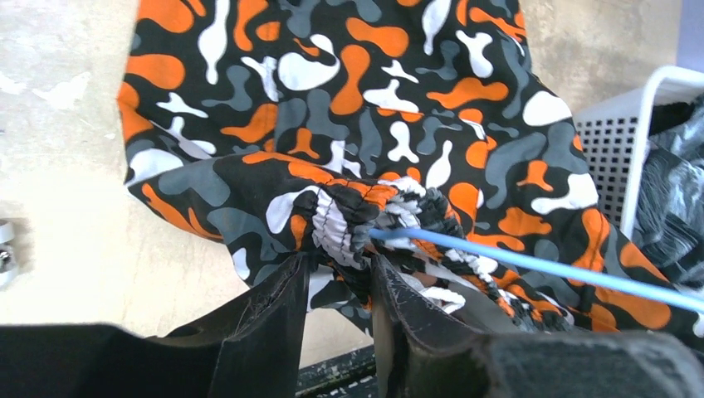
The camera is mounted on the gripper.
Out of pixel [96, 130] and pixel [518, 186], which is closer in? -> pixel [96, 130]
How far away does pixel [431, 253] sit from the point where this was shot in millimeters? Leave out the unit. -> 162
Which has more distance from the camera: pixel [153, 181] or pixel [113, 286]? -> pixel [113, 286]
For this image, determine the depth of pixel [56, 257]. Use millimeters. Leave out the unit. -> 237
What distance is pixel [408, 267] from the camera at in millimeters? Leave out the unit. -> 160
